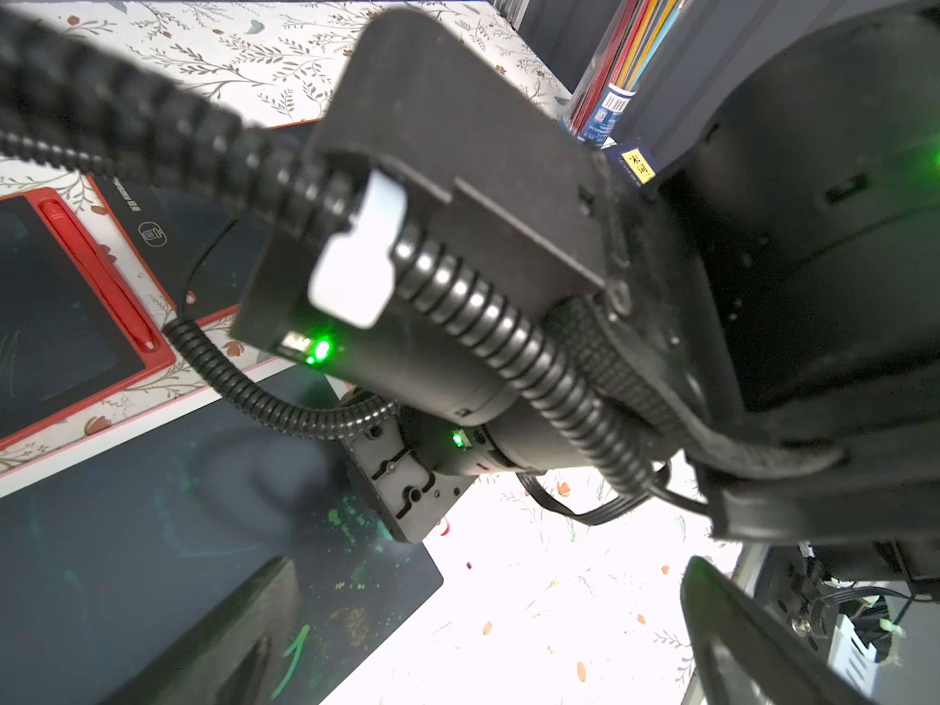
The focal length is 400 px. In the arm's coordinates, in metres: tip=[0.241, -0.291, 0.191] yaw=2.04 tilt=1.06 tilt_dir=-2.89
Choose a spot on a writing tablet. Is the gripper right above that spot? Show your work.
Writing tablet: pixel (42, 333)
Where the gripper would land: (381, 595)
Gap right in the image ~ -0.205 m
Gap up in the image ~ 0.118 m
Image right, in the arm's axes = (cos(yaw), sin(yaw)) = (cos(2.04), sin(2.04)) = (-0.452, 0.892)
Image up, in the arm's axes = (-sin(yaw), cos(yaw)) = (-0.892, -0.452)
Move = gap right * image right + gap up * image up = -0.205 * (-0.452, 0.892) + 0.118 * (-0.892, -0.452) = (-0.013, -0.236) m
New position = tip + move = (0.241, -0.291) + (-0.013, -0.236) = (0.228, -0.527) m
Length of the move = sqrt((-0.013)**2 + (-0.236)**2) = 0.236 m
Lined up (within 0.02 m)? 0.236 >= 0.02, so no
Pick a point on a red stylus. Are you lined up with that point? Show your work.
Red stylus: pixel (53, 211)
Where the gripper would land: (381, 595)
Gap right in the image ~ -0.232 m
Gap up in the image ~ 0.195 m
Image right, in the arm's axes = (cos(yaw), sin(yaw)) = (cos(2.04), sin(2.04)) = (-0.452, 0.892)
Image up, in the arm's axes = (-sin(yaw), cos(yaw)) = (-0.892, -0.452)
Move = gap right * image right + gap up * image up = -0.232 * (-0.452, 0.892) + 0.195 * (-0.892, -0.452) = (-0.069, -0.295) m
New position = tip + move = (0.241, -0.291) + (-0.069, -0.295) = (0.172, -0.586) m
Length of the move = sqrt((-0.069)**2 + (-0.295)**2) = 0.303 m
Lined up (within 0.02 m)? 0.303 >= 0.02, so no
